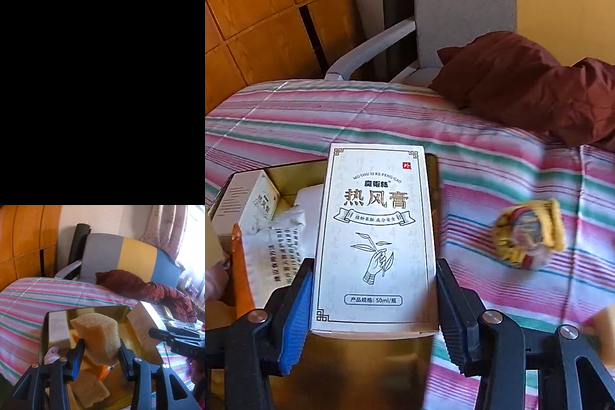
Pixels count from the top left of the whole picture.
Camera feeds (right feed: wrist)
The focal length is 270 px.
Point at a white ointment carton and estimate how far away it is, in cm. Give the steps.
Location: (377, 236)
Edge pixels: (318, 237), (434, 245)
Size in pixels = √((434 - 318)² + (245 - 237)²) = 116 px
True size ≈ 5.0 cm
Depth = focal length · true size / size in pixels = 270 · 5.0 / 116 = 11.6 cm
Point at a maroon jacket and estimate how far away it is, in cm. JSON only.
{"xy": [594, 96], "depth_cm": 20.8}
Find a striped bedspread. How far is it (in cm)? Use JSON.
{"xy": [485, 158], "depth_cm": 30.0}
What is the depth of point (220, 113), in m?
0.66
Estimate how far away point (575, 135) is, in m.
0.26
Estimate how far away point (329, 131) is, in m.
0.42
